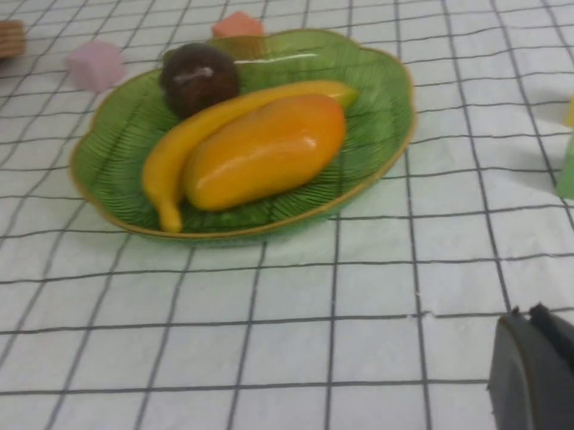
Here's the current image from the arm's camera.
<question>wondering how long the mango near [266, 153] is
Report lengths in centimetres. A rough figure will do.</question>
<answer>12</answer>
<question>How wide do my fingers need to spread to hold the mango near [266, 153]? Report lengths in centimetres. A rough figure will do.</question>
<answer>6</answer>
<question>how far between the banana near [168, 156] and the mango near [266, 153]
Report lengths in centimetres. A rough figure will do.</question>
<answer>7</answer>
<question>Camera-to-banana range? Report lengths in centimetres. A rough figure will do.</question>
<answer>37</answer>
